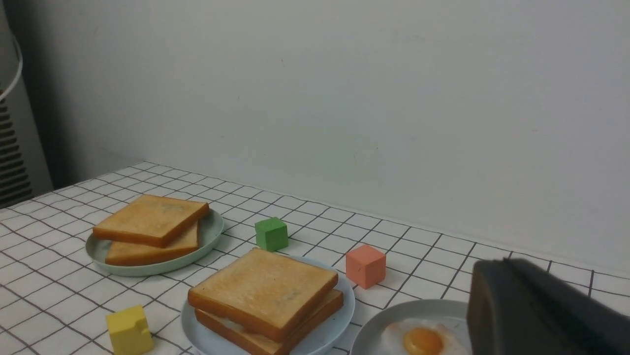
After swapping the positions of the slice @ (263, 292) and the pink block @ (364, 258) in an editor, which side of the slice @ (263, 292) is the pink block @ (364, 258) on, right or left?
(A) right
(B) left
B

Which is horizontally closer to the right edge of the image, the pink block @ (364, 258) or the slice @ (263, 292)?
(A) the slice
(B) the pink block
B

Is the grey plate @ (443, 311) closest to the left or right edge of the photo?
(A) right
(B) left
A

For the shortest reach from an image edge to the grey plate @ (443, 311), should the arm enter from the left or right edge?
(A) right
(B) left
A

